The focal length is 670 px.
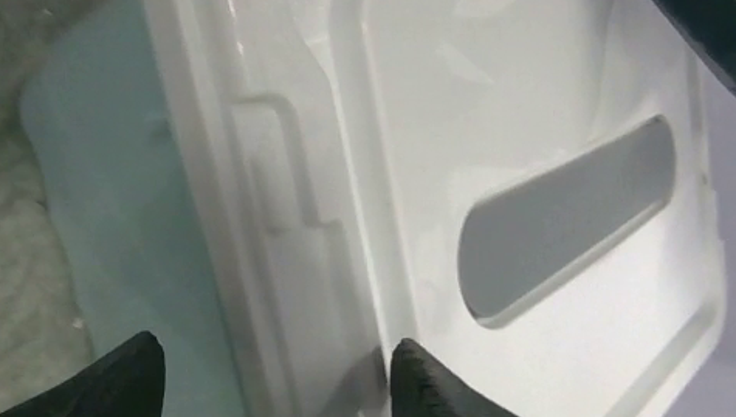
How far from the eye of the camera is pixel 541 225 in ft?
0.68

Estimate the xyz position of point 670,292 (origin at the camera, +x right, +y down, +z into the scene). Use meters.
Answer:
(0.125, 0.035, 0.288)

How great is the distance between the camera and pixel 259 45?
0.13 metres

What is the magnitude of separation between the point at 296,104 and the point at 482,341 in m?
0.09

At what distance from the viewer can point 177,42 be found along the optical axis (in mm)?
120

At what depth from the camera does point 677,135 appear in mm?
297

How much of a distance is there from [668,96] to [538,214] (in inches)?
4.74

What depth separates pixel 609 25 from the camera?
24.8 cm

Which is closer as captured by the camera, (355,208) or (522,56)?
(355,208)

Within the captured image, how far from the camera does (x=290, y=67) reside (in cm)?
13.0

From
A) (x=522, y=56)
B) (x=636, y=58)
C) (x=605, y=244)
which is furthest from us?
(x=636, y=58)

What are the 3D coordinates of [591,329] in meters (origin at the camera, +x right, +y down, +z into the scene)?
(0.075, 0.041, 0.230)

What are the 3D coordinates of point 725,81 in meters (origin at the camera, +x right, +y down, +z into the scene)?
(0.124, -0.044, 0.250)

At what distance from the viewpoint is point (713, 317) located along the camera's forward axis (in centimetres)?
32.6

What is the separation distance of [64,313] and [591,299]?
192 mm

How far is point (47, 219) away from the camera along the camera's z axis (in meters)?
0.24

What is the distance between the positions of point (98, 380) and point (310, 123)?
0.06m

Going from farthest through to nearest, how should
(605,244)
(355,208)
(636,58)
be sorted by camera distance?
(636,58) > (605,244) > (355,208)

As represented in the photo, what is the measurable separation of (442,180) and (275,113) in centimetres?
5.5

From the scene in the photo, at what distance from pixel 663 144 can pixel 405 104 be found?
167 millimetres

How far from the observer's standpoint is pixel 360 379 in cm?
14.2

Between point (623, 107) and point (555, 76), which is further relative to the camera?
point (623, 107)
